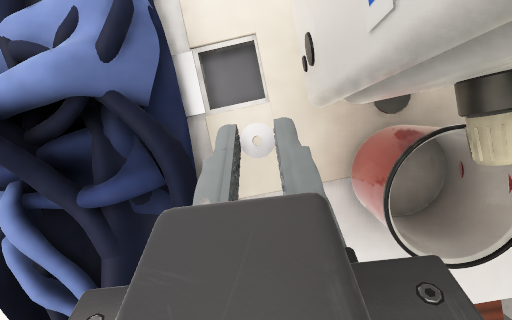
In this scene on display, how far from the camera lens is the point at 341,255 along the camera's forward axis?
3.9 centimetres

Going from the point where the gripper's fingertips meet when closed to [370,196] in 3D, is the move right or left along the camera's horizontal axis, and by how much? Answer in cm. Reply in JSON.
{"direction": "right", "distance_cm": 8.1}

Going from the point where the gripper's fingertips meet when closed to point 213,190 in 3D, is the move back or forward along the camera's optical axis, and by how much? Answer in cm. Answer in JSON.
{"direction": "back", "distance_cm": 5.9}

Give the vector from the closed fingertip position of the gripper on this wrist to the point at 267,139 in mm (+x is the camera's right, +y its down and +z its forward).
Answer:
(6, 4, -3)

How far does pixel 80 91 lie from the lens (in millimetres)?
174

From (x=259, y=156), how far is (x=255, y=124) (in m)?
0.019

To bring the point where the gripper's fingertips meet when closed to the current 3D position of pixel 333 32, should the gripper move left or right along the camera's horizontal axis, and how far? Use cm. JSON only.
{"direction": "right", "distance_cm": 2.5}

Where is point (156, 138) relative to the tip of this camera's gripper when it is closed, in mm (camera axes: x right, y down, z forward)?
(-72, 0, 35)

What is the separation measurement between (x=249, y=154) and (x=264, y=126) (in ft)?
0.061

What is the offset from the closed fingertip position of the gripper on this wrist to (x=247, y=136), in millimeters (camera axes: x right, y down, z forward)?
(-5, 2, -3)

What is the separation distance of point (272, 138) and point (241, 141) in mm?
18

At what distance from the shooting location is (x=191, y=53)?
242 mm

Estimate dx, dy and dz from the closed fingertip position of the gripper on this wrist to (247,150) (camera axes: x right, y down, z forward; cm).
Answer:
(-0.5, 1.0, -0.3)

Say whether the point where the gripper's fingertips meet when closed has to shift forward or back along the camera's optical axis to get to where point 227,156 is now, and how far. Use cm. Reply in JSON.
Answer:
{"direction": "back", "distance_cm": 3.6}

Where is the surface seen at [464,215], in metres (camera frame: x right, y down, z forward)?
(0.153, 0.041, 0.206)

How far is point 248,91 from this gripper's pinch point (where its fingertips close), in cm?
10.0

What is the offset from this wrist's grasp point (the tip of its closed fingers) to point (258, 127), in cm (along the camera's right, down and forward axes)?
(0.1, -0.3, -0.4)

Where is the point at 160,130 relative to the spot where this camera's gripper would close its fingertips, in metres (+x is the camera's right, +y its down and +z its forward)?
(-0.071, -0.006, 0.039)

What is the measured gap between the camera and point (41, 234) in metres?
0.210

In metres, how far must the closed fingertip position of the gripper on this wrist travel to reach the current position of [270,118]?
0.080
